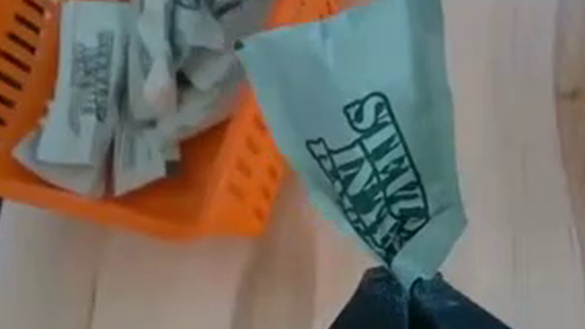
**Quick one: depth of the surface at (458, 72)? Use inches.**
8.9 inches

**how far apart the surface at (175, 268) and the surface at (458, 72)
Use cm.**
11.9 centimeters

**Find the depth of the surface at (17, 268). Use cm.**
26.0 centimeters

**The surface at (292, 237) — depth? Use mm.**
225 millimeters

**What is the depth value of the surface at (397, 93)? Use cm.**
9.6 centimeters

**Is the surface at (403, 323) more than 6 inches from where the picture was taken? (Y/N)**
N

